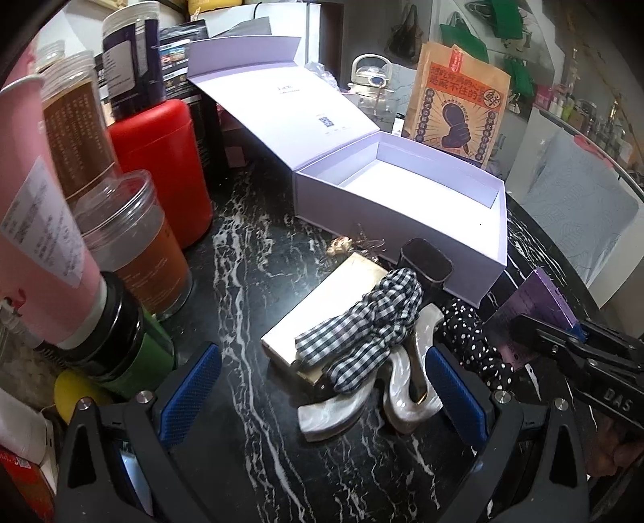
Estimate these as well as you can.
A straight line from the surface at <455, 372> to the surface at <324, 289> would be 0.106 metres long.
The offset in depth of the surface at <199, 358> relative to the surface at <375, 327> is -0.045 metres.
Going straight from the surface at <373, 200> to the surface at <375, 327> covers 0.120 metres.
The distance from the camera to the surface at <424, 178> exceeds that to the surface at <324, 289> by 0.192 metres.
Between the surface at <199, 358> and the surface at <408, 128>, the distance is 0.434 metres.
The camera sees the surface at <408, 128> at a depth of 0.351 metres.
